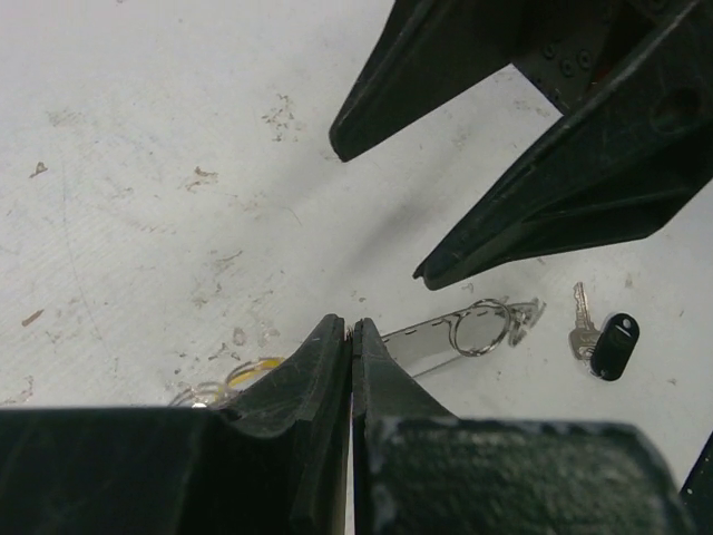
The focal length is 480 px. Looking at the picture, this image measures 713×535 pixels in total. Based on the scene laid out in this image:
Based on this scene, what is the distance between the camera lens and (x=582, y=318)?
315 millimetres

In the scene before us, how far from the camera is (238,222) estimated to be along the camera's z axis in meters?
0.30

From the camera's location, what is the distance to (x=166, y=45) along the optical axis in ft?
1.11

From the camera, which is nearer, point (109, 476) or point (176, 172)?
point (109, 476)

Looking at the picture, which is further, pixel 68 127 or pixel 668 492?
pixel 68 127

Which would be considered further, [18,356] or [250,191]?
[250,191]

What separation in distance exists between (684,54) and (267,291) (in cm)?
23.5

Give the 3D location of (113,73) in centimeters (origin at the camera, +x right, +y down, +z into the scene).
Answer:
(-16.2, -13.0, 32.4)

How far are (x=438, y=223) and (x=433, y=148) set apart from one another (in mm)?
58

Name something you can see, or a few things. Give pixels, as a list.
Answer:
- thin silvery wire keyring (507,324)

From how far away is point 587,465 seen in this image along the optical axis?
3.0 cm

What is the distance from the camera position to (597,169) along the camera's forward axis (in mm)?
117

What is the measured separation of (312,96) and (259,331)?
17.0 centimetres

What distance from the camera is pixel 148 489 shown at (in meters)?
0.03

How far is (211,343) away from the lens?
27.6 centimetres

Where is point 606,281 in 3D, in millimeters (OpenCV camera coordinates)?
(173, 10, 327)

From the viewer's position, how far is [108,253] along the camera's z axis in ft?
0.93

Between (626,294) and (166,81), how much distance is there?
34.6 cm
